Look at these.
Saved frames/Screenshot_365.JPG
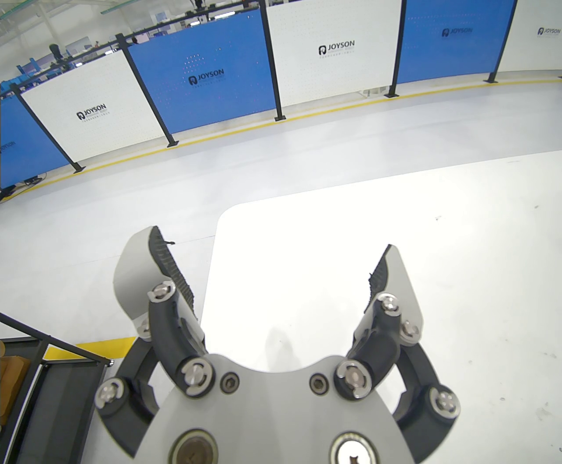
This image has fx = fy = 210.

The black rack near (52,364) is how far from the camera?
The black rack near (52,364) appears at a camera distance of 0.90 metres.

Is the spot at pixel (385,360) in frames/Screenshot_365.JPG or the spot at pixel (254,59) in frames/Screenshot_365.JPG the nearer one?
For the spot at pixel (385,360) in frames/Screenshot_365.JPG versus the spot at pixel (254,59) in frames/Screenshot_365.JPG, closer to the camera is the spot at pixel (385,360) in frames/Screenshot_365.JPG.

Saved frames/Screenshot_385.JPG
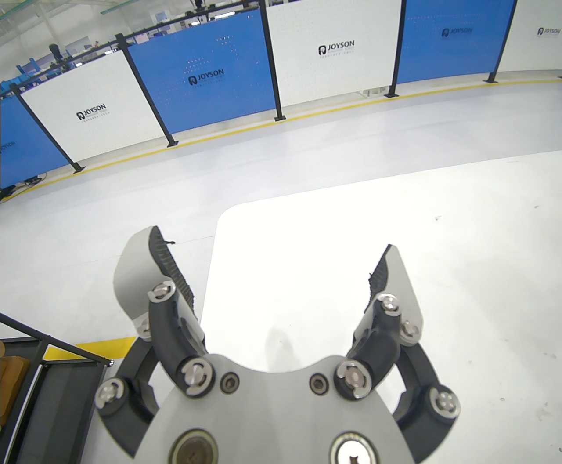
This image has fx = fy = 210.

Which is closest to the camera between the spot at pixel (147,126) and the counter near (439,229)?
Between the spot at pixel (147,126) and the counter near (439,229), the one that comes first in depth is the counter near (439,229).

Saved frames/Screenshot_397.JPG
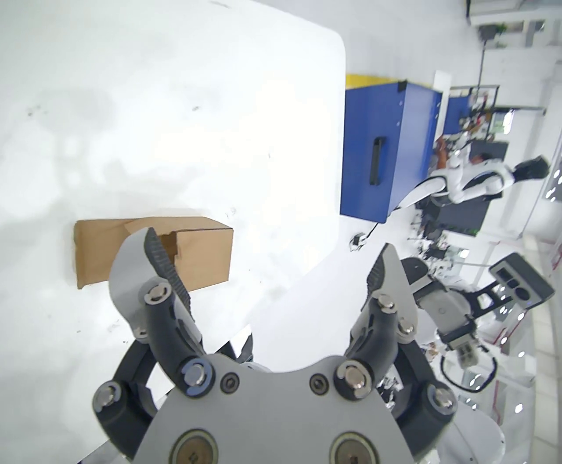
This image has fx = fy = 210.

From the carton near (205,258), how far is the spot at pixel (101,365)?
The direct distance between the carton near (205,258) and the spot at pixel (101,365) works out to 0.22 metres.

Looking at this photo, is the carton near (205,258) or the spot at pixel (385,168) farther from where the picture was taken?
Between the carton near (205,258) and the spot at pixel (385,168), the one lying at greater depth is the spot at pixel (385,168).

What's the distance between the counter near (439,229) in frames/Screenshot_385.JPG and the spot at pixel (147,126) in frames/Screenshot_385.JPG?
The real-world distance between the counter near (439,229) in frames/Screenshot_385.JPG and the spot at pixel (147,126) in frames/Screenshot_385.JPG is approximately 3.39 metres.

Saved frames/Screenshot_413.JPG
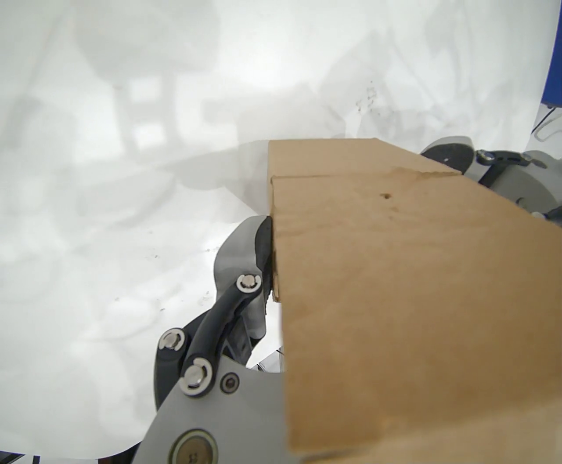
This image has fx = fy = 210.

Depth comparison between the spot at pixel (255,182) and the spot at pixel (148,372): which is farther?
Depth comparison of the spot at pixel (255,182) and the spot at pixel (148,372): the farther is the spot at pixel (148,372).

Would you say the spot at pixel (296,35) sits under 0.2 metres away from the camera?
yes

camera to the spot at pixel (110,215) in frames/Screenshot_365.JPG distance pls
The photo places the spot at pixel (110,215) in frames/Screenshot_365.JPG at a depth of 1.90 metres.

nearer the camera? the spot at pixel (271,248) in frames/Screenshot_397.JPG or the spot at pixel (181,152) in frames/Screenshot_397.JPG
Between the spot at pixel (181,152) in frames/Screenshot_397.JPG and the spot at pixel (271,248) in frames/Screenshot_397.JPG, the nearer to the camera turns out to be the spot at pixel (181,152) in frames/Screenshot_397.JPG.

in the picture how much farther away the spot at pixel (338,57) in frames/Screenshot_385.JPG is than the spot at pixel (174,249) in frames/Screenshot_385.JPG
With the spot at pixel (174,249) in frames/Screenshot_385.JPG set to zero depth, the spot at pixel (338,57) in frames/Screenshot_385.JPG sits at 0.67 metres.

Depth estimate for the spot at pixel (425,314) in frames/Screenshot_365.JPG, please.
The distance from the camera to the spot at pixel (425,314) in frames/Screenshot_365.JPG is 0.25 metres.

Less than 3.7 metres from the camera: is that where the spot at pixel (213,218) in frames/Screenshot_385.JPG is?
yes

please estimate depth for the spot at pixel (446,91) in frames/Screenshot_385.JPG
The z-distance from the camera to the spot at pixel (446,91) in frames/Screenshot_385.JPG is 2.33 metres.

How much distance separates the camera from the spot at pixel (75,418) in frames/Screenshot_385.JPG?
The range from the camera to the spot at pixel (75,418) in frames/Screenshot_385.JPG is 0.74 metres.

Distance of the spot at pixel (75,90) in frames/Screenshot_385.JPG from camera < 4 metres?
yes

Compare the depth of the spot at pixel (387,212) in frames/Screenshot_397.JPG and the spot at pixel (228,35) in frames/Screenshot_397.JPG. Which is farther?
For the spot at pixel (387,212) in frames/Screenshot_397.JPG versus the spot at pixel (228,35) in frames/Screenshot_397.JPG, the deeper object is the spot at pixel (387,212) in frames/Screenshot_397.JPG.

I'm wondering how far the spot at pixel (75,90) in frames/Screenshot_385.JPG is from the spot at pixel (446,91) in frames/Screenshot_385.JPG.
The spot at pixel (446,91) in frames/Screenshot_385.JPG and the spot at pixel (75,90) in frames/Screenshot_385.JPG sit about 4.41 metres from each other.

